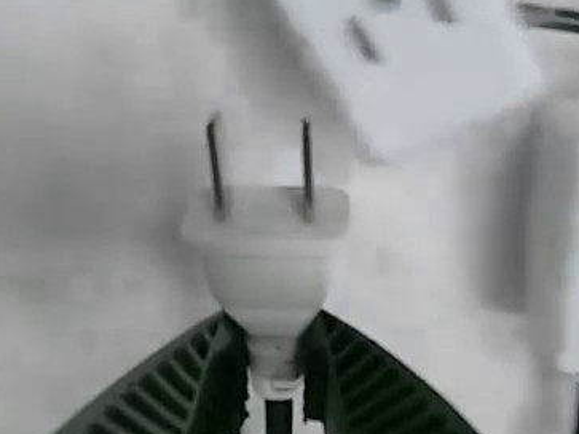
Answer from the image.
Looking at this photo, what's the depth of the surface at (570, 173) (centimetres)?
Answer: Maybe 12.7 cm.
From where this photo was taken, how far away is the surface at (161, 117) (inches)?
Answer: Somewhere near 5.1 in.
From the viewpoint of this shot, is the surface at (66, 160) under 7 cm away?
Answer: No
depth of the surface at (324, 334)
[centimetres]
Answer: It's 12.1 cm away.
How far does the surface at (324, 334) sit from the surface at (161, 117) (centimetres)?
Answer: They're about 4.8 cm apart.
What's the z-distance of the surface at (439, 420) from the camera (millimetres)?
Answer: I'd say 99 mm.
